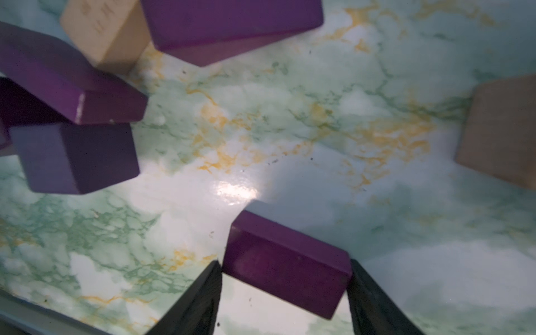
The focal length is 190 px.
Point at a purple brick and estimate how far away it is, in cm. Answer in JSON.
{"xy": [278, 260], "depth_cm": 8.8}
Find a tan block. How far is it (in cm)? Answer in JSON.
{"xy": [497, 145], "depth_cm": 6.3}
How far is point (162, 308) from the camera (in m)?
0.132
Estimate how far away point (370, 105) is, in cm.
8.2
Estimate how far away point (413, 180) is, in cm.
8.6
